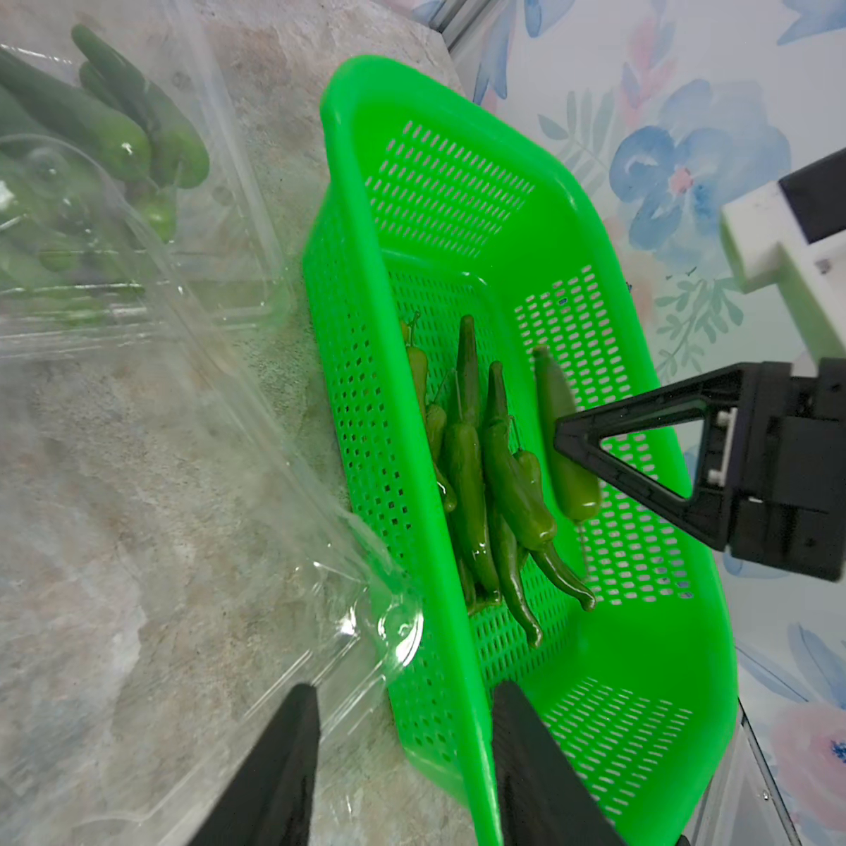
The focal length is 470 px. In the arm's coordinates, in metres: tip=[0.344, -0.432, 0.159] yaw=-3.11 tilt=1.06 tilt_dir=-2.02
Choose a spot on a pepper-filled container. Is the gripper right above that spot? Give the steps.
Pepper-filled container: at (95, 75)
Spot straight below the gripper: (189, 678)
Offset right in the picture ≈ -0.093 m
Offset up in the picture ≈ 0.249 m
Picture right, in the arm's axes = (cos(yaw), sin(yaw)) = (cos(-3.11), sin(-3.11)) = (-1.000, -0.032)
Picture up, in the arm's axes = (-sin(yaw), cos(yaw)) = (0.032, -1.000)
Move = offset right × picture right + offset up × picture up = -0.093 × (-1.000, -0.032) + 0.249 × (0.032, -1.000) = (0.101, -0.246) m
New position = tip + move = (0.344, -0.432) + (0.101, -0.246) = (0.445, -0.678) m
Distance to move = √(0.101² + (-0.246)²) = 0.266 m
Lined up (within 0.02 m)? 0.266 ≥ 0.02, so no
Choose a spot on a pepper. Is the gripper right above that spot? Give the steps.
Pepper: at (555, 568)
Spot straight below the gripper: (189, 678)
Offset right in the picture ≈ 0.201 m
Offset up in the picture ≈ 0.054 m
Picture right, in the arm's axes = (cos(yaw), sin(yaw)) = (cos(-3.11), sin(-3.11)) = (-1.000, -0.032)
Picture up, in the arm's axes = (-sin(yaw), cos(yaw)) = (0.032, -1.000)
Move = offset right × picture right + offset up × picture up = 0.201 × (-1.000, -0.032) + 0.054 × (0.032, -1.000) = (-0.199, -0.060) m
New position = tip + move = (0.344, -0.432) + (-0.199, -0.060) = (0.145, -0.492) m
Distance to move = √((-0.199)² + (-0.060)²) = 0.208 m
Lined up (within 0.02 m)? 0.208 ≥ 0.02, so no
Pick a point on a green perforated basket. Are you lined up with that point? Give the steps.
Green perforated basket: at (457, 224)
Spot straight below the gripper: (189, 678)
Offset right in the picture ≈ 0.128 m
Offset up in the picture ≈ 0.281 m
Picture right, in the arm's axes = (cos(yaw), sin(yaw)) = (cos(-3.11), sin(-3.11)) = (-1.000, -0.032)
Picture up, in the arm's axes = (-sin(yaw), cos(yaw)) = (0.032, -1.000)
Move = offset right × picture right + offset up × picture up = 0.128 × (-1.000, -0.032) + 0.281 × (0.032, -1.000) = (-0.119, -0.285) m
New position = tip + move = (0.344, -0.432) + (-0.119, -0.285) = (0.225, -0.717) m
Distance to move = √((-0.119)² + (-0.285)²) = 0.309 m
Lined up (within 0.02 m)? 0.309 ≥ 0.02, so no
